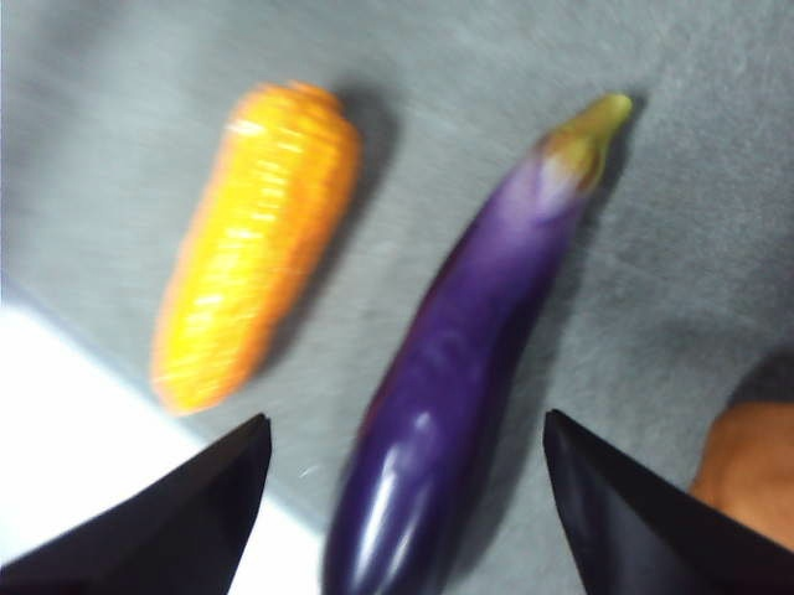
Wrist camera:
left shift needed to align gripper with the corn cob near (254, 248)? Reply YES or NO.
YES.
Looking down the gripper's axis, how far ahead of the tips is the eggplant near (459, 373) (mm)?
46 mm.
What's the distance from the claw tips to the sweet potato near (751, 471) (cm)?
8.1 cm.
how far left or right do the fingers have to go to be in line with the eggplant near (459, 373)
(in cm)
Right 1.5 cm.
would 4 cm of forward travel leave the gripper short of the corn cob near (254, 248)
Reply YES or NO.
YES.
